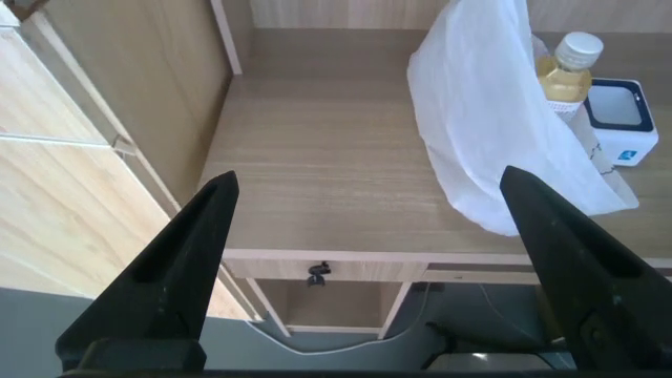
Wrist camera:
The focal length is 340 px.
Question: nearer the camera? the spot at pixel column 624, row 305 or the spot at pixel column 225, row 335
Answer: The spot at pixel column 624, row 305 is closer.

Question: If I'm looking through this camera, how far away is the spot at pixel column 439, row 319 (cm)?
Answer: Somewhere near 106.2 cm.

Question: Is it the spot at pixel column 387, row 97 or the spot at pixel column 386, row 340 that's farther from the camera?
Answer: I'd go with the spot at pixel column 386, row 340.

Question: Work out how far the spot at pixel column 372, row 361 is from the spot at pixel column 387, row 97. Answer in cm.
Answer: Best guess: 76.7 cm.

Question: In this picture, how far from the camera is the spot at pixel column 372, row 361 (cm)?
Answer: Maybe 99.8 cm.

